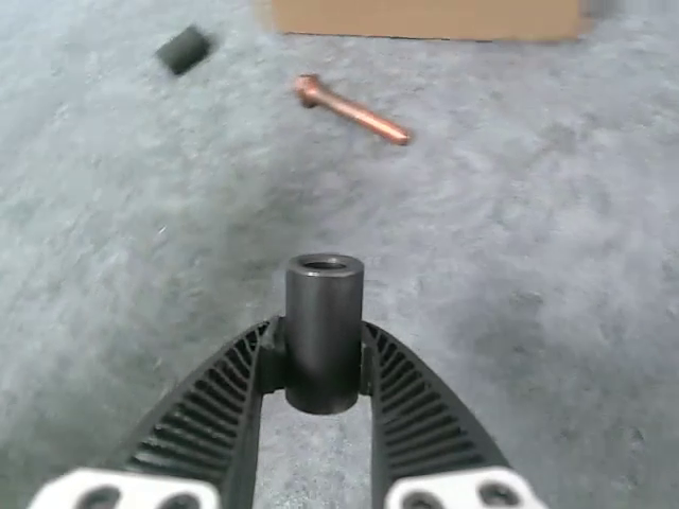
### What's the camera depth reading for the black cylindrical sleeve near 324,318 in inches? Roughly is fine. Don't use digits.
five inches

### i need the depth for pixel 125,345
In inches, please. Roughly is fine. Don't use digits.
ten inches

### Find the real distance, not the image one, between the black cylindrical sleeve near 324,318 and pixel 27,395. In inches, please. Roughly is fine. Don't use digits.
eight inches

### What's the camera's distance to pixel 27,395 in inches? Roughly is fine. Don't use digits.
ten inches

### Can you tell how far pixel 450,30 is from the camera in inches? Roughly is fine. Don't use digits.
eleven inches

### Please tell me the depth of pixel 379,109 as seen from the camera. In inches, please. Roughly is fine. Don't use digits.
eleven inches

